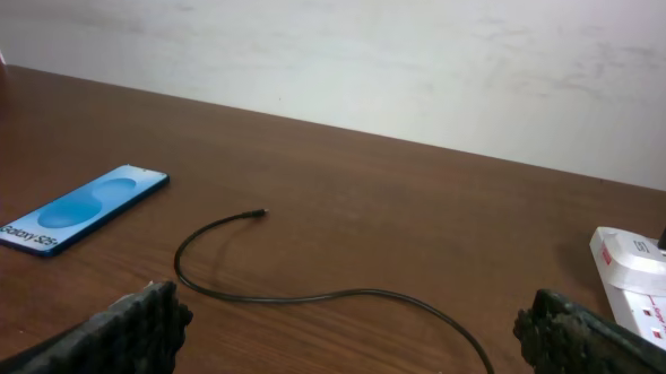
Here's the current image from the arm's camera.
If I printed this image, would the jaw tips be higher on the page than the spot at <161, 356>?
Yes.
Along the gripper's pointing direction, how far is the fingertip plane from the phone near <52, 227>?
About 23.1 centimeters.
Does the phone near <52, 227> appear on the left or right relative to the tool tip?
Pretty sure it's left.
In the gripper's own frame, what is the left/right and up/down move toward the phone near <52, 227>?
The gripper should go 30.5 centimeters to the left and 13.2 centimeters down.
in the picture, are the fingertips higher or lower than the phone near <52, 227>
In the picture, the fingertips appear lower than the phone near <52, 227>.
